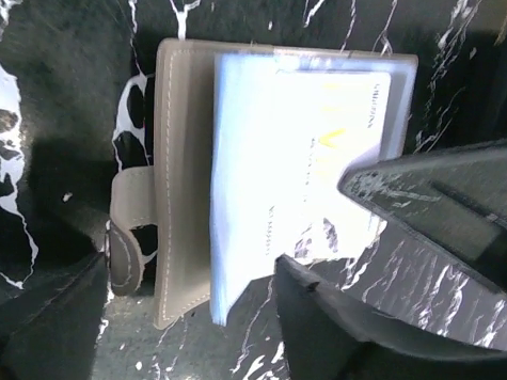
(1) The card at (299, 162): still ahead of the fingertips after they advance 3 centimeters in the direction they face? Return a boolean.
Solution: True
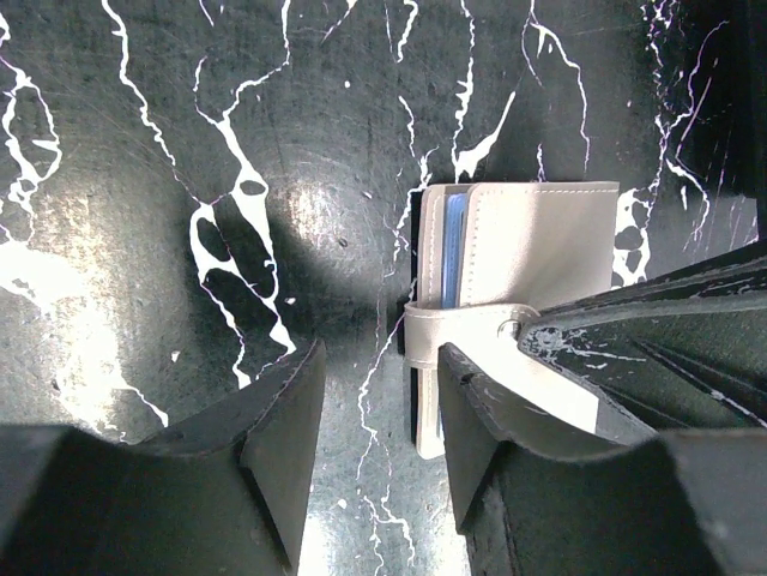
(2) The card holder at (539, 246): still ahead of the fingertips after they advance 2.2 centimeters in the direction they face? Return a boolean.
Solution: True
